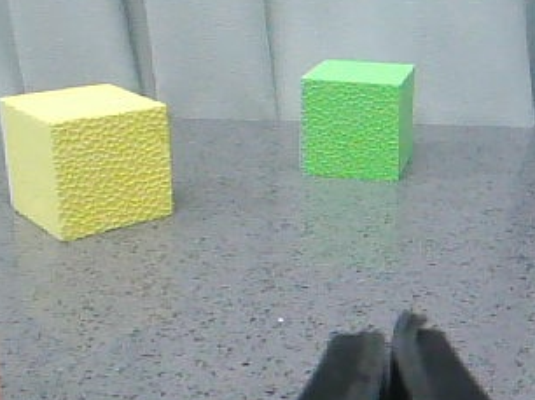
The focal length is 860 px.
Q1. the block at (88, 149), width
(A) 8.2 cm (B) 4.2 cm (C) 2.1 cm
A1. (A) 8.2 cm

Q2. Where along the depth axis is the block at (88, 149), counting from the camera?
(A) 81.3 cm (B) 160.6 cm (C) 41.1 cm (D) 317.3 cm
A2. (C) 41.1 cm

